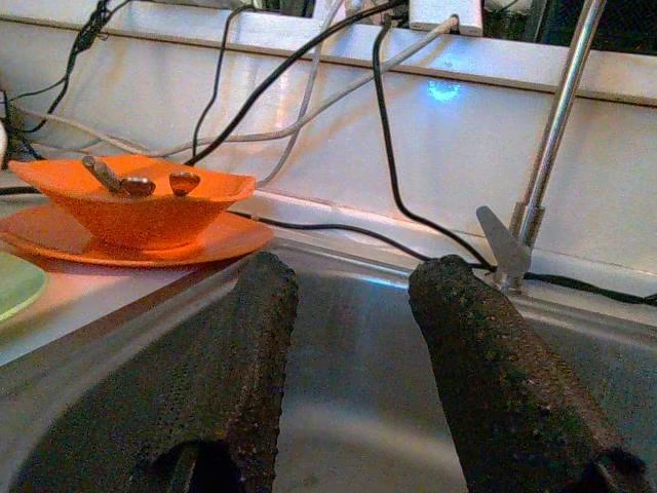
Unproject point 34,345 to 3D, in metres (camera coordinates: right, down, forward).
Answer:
(-0.151, 0.053, 0.210)

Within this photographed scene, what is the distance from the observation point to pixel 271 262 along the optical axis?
10.0 cm

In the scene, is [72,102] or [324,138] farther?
[72,102]

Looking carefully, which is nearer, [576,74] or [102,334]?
[102,334]

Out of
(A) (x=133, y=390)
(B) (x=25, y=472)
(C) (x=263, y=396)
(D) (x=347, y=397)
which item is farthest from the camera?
(D) (x=347, y=397)

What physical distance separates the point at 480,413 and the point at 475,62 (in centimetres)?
41.3

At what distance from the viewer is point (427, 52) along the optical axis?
1.338 feet

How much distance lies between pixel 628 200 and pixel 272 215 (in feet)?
1.262

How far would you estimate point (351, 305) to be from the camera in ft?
1.325

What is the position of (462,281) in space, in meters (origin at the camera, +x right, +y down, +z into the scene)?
(0.028, 0.008, 0.087)

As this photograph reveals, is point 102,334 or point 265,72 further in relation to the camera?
point 265,72

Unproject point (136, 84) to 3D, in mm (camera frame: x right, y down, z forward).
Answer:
(-248, -205, 529)

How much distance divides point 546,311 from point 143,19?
554 mm

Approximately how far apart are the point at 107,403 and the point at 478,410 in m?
0.200

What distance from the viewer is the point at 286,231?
485 mm

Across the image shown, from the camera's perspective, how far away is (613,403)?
0.356m

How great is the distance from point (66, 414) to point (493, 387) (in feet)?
0.622

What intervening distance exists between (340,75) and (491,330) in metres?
0.430

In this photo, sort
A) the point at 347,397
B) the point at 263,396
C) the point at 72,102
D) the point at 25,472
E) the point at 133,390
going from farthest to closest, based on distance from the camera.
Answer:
1. the point at 72,102
2. the point at 347,397
3. the point at 133,390
4. the point at 25,472
5. the point at 263,396

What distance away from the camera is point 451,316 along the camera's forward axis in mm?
84

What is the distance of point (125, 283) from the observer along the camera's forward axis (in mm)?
297

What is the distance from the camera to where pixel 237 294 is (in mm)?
83

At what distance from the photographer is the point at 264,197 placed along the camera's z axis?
0.508 m
